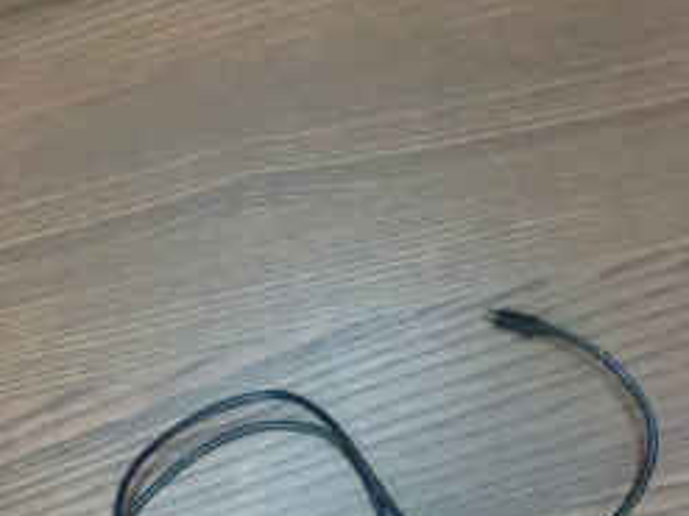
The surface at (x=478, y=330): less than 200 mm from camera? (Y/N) N
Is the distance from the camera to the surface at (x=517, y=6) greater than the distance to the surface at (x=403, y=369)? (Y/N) Y
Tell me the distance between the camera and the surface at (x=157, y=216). 528 mm
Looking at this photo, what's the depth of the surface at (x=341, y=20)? 573 mm
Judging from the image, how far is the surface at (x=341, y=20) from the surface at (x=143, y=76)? 129 mm
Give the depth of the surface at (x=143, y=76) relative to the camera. 559 mm
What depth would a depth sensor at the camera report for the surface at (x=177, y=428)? 488 mm
